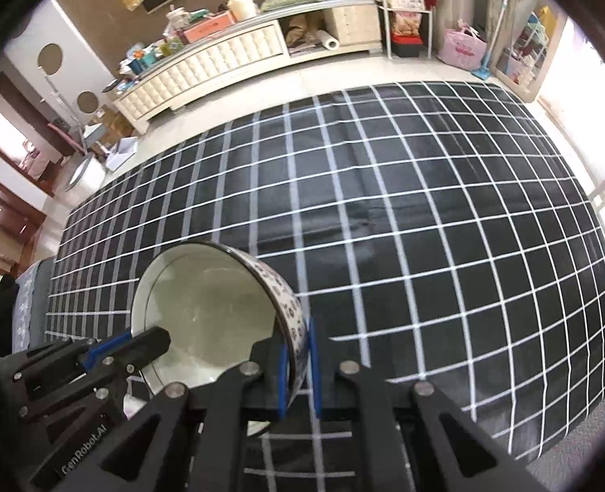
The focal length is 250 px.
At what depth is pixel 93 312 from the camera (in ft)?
0.962

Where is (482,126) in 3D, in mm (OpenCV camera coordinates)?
(281, -190, 270)

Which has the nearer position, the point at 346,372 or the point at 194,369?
the point at 346,372

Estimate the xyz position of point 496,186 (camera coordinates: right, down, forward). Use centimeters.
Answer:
(24.6, -7.9, 23.0)

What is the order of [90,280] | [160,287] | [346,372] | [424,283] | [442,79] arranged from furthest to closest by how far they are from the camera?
[442,79], [90,280], [424,283], [160,287], [346,372]

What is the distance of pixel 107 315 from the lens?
283 mm

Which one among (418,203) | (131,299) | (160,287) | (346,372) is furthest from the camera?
(131,299)

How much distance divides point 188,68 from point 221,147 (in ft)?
4.126

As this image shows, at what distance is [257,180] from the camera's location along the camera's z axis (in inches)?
12.08

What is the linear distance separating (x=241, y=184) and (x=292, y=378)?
27.1cm

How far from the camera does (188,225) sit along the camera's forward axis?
1.001ft

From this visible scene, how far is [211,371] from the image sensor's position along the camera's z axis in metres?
0.139

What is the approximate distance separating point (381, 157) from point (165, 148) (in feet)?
4.393

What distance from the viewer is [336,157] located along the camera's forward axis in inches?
11.58

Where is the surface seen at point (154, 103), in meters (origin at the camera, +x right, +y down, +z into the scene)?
(-0.963, -0.953, 1.184)

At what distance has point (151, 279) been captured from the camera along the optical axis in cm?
12.3

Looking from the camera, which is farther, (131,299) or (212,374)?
(131,299)

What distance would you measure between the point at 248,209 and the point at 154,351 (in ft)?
0.674

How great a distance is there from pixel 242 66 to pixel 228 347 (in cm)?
155.2

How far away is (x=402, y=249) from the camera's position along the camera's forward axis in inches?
9.08

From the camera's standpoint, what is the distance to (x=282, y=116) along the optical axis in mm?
353

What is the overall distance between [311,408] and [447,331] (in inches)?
5.74

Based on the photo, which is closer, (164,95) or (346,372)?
(346,372)
